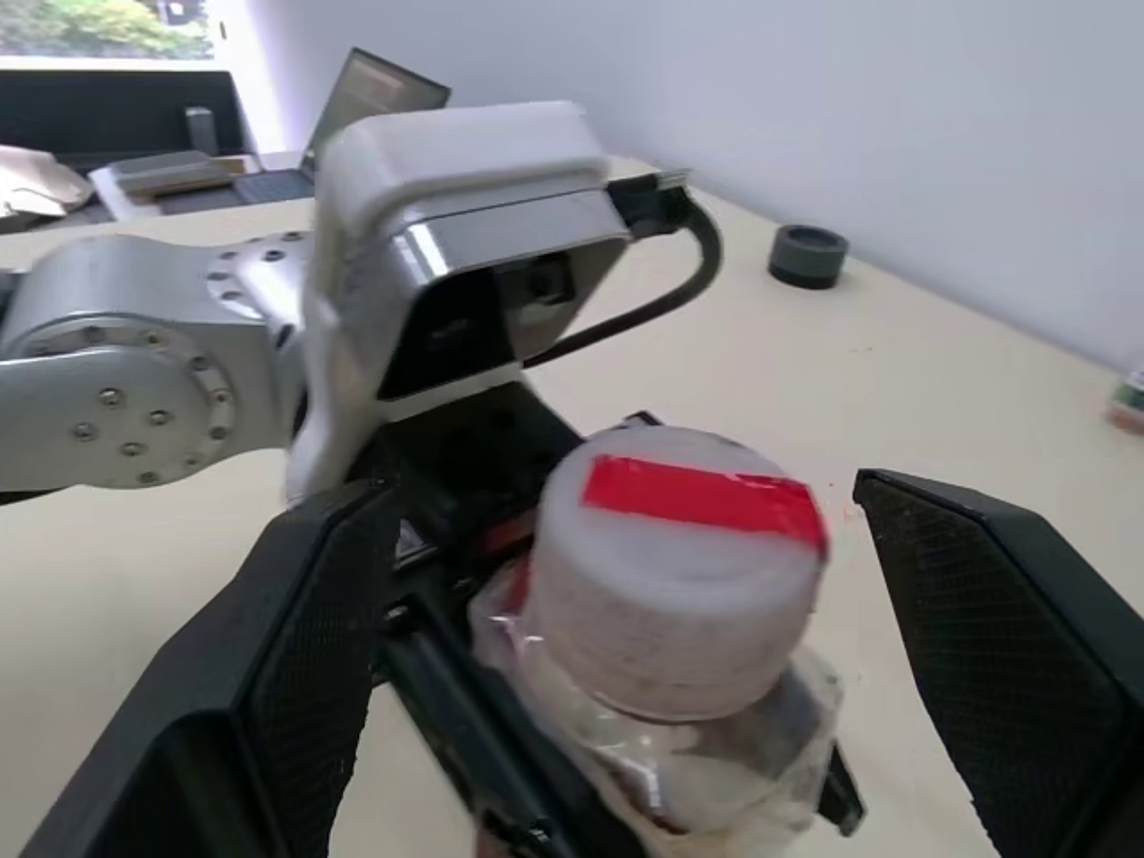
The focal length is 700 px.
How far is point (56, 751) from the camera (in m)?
0.234
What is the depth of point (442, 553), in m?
0.139
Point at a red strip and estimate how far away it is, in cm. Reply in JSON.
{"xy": [737, 501], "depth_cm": 10.0}
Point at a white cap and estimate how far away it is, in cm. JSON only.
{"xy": [672, 617], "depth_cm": 8.8}
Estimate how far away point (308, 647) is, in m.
0.067
